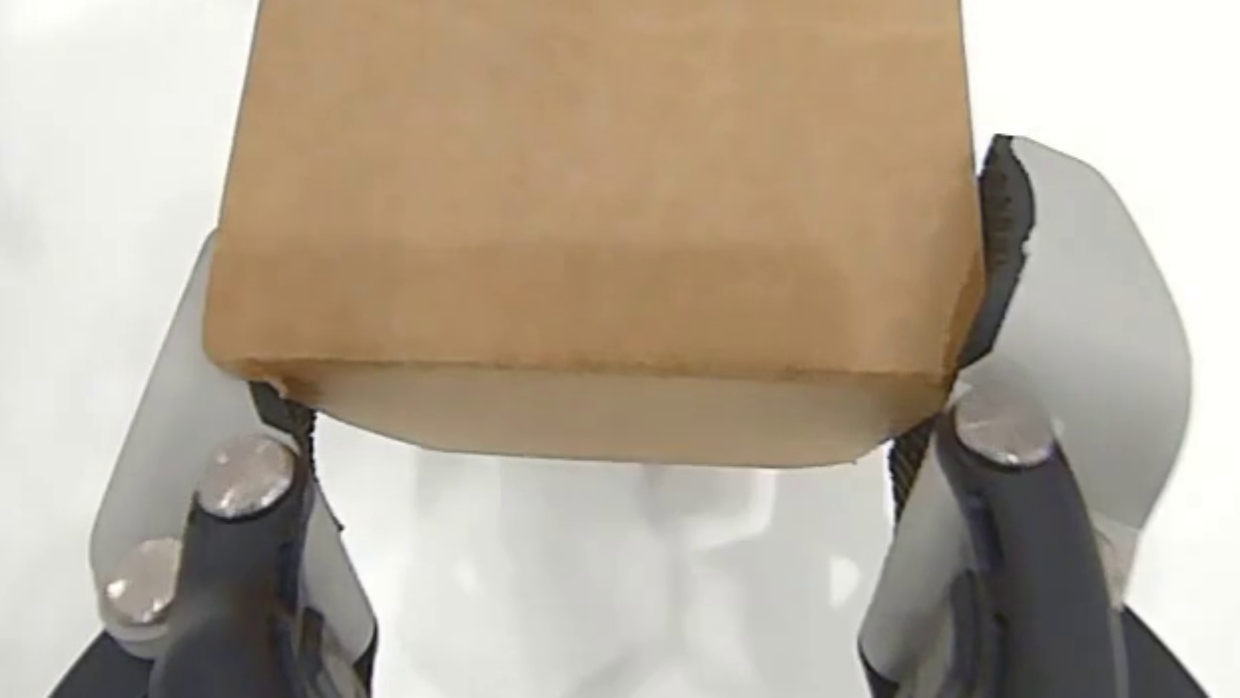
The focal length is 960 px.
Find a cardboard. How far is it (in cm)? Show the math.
Location: (605, 124)
Opposite edges: (245, 98), (968, 108)
Size in the image = √((968 − 245)² + (108 − 98)²) = 723 px
Real size ≈ 7.7 cm
Distance from the camera = focal length × real size ÷ size in the image = 960 × 7.7 ÷ 723 = 10.2 cm
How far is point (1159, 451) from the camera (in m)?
0.084
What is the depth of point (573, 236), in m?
0.099
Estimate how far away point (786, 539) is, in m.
0.207
